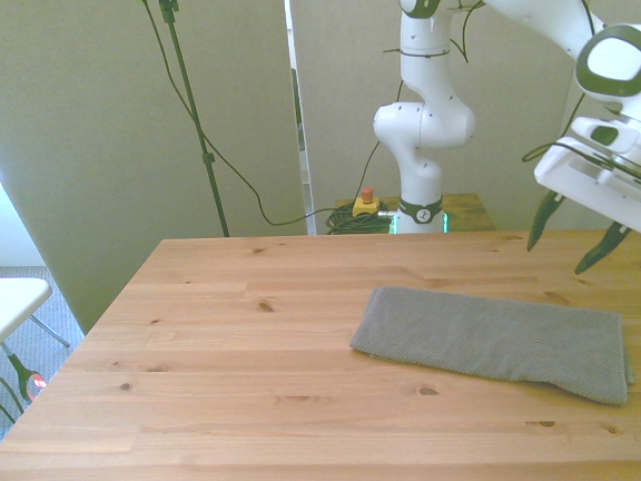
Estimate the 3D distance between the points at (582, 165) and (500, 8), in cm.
31.8
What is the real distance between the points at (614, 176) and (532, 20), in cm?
30.6
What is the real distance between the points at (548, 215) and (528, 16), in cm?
33.5
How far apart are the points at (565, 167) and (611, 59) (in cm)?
14.5
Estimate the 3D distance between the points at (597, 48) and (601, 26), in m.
0.153
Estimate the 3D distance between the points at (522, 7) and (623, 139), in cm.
29.1
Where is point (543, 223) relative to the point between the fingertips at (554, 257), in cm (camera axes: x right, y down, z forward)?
-3.1, -5.2, -3.0
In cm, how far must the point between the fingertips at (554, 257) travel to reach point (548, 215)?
7.7
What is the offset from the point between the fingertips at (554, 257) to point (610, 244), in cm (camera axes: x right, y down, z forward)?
6.7, -1.9, -3.6
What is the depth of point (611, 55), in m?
0.573
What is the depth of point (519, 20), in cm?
72.3
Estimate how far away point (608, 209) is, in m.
0.628
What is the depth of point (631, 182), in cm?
60.9
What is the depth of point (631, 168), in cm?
59.1
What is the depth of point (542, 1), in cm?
68.7
